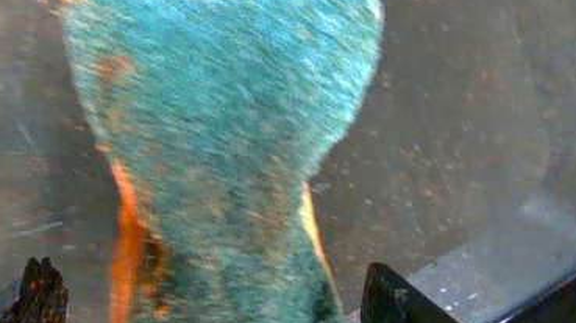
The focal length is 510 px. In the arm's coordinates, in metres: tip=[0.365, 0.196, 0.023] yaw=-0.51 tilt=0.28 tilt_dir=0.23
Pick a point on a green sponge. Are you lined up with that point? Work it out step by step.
Green sponge: pixel (228, 80)
Spot straight below the gripper: (198, 264)
Offset right in the image ≈ 0.006 m
Offset up in the image ≈ 0.038 m
Image right, in the arm's axes = (cos(yaw), sin(yaw)) = (cos(-0.51), sin(-0.51)) = (0.873, -0.488)
Image up, in the arm's axes = (-sin(yaw), cos(yaw)) = (0.488, 0.873)
Move = offset right · image right + offset up · image up = 0.006 · (0.873, -0.488) + 0.038 · (0.488, 0.873) = (0.024, 0.030) m
Goal = tip + move = (0.365, 0.196) + (0.024, 0.030) = (0.389, 0.226) m
Distance to move = √(0.024² + 0.030²) = 0.038 m
Lined up (within 0.02 m)? 0.038 ≥ 0.02, so no
